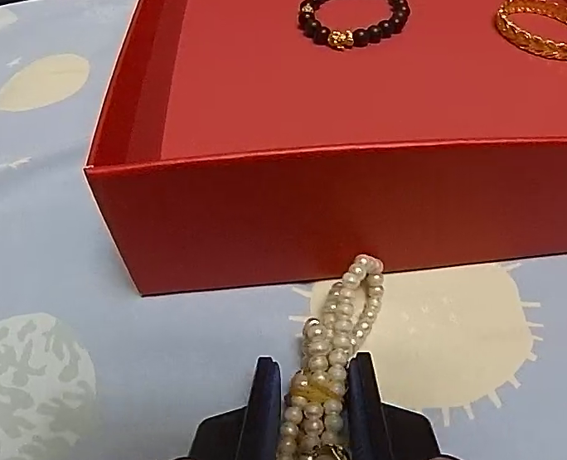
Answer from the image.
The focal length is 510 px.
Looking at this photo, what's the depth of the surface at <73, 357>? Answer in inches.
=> 5.2 inches
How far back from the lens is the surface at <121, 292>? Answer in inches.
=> 5.7 inches
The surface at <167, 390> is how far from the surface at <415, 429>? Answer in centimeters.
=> 6.6 centimeters
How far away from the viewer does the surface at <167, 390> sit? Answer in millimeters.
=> 126 millimeters
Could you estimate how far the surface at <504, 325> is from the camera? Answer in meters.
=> 0.132 meters
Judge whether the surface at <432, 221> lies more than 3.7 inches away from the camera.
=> Yes
